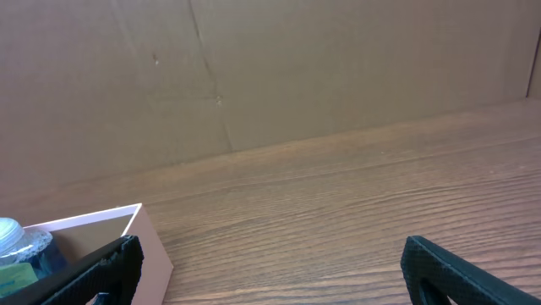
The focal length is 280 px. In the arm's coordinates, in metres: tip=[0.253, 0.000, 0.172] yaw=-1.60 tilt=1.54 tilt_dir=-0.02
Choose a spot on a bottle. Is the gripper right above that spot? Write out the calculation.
Bottle: pixel (32, 259)
Spot straight below the gripper: below the picture
Offset right in the picture ≈ -0.268 m
Offset up in the picture ≈ 0.129 m
Picture right, in the arm's axes = (cos(yaw), sin(yaw)) = (cos(-1.60), sin(-1.60)) = (-0.029, -1.000)
Picture up, in the arm's axes = (-sin(yaw), cos(yaw)) = (1.000, -0.029)
Move = offset right × picture right + offset up × picture up = -0.268 × (-0.029, -1.000) + 0.129 × (1.000, -0.029) = (0.137, 0.264) m
Goal = tip + move = (0.253, 0.000) + (0.137, 0.264) = (0.390, 0.264) m
Length of the move = √(0.137² + 0.264²) = 0.297 m
Lined up (within 0.02 m)? 0.297 ≥ 0.02, so no
